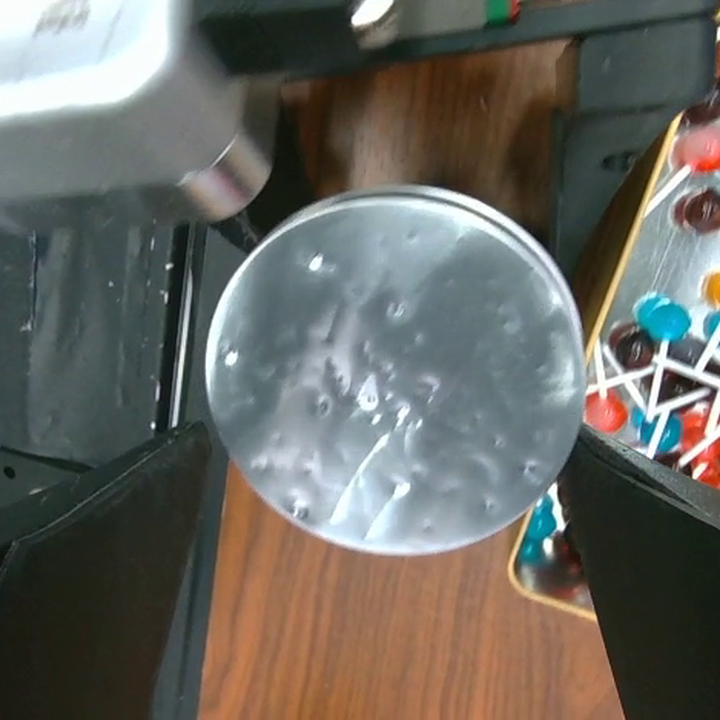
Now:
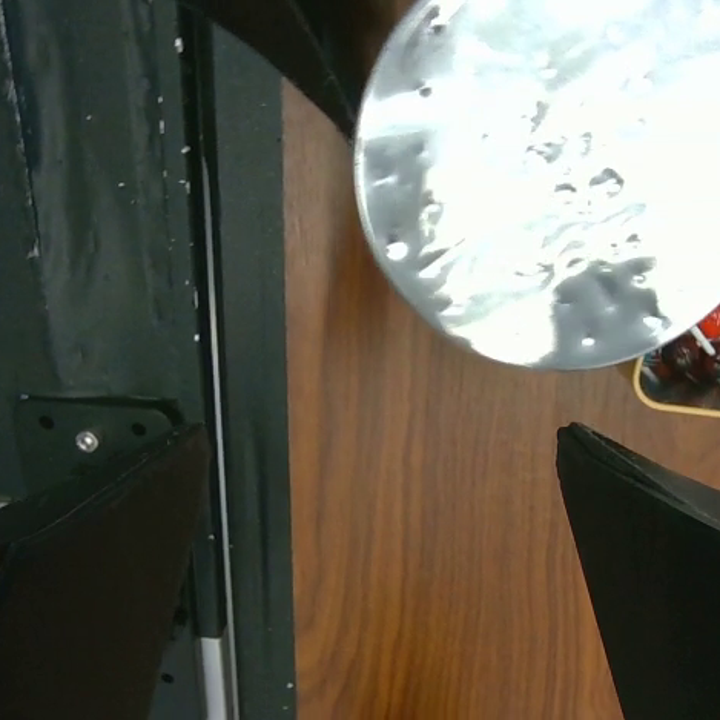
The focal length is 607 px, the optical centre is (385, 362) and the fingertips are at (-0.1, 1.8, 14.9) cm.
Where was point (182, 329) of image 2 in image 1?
[141, 416]
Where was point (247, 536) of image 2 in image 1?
[179, 607]
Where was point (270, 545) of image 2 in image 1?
[194, 620]
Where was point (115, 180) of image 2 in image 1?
[107, 279]
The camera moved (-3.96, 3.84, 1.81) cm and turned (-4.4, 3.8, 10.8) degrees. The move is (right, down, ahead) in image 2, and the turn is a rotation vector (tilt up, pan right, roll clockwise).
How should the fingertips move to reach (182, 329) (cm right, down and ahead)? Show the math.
Match in image 1: (141, 416)
Lens distortion: small
Without the rotation = (141, 416) rotated by (4.4, -3.8, -10.8) degrees = (106, 420)
Shift in y = 420 - 329 = 91 px
Pixels from centre = 420 - 362 = 58 px
Depth = (focal length × move down - pixels from centre × move ahead) / shift = (607 × 3.84 - 58 × 1.81) / 91 = (2330.88 - 104.98) / 91 = 2225.9 / 91 = 24.5 cm
Right of the camera = (x - centre x) × depth / focal length = (182 - 385) × 24.5 / 607 = -8.2 cm
Down from the camera = (y - centre y) × depth / focal length = (329 - 362) × 24.5 / 607 = -1.3 cm
From the fingertips = (right, down, depth) - fingertips = (-8.2, -1.3, 24.5) - (-0.1, 1.8, 14.9) = (-8.1, -3.1, 9.6) cm
Would the fingertips close on that exact spot? no
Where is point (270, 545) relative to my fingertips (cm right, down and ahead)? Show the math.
Match in image 1: (194, 620)
Lens distortion: small
Without the rotation = (194, 620) rotated by (4.4, -3.8, -10.8) degrees = (203, 606)
Shift in x = 203 - 270 = -67 px
Pixels from centre = 203 - 385 = -182 px
Depth = (focal length × move right - pixels from centre × move ahead) / shift = (607 × (-3.96) - (-182) × 1.81) / (-67) = (-2403.72 - (-329.42)) / (-67) = -2074.3 / (-67) = 31.0 cm
Right of the camera = (x - centre x) × depth / focal length = (270 - 385) × 31.0 / 607 = -5.9 cm
Down from the camera = (y - centre y) × depth / focal length = (545 - 362) × 31.0 / 607 = 9.3 cm
From the fingertips = (right, down, depth) - fingertips = (-5.9, 9.3, 31.0) - (-0.1, 1.8, 14.9) = (-5.8, 7.5, 16.1) cm
Would the fingertips close on that exact spot? no
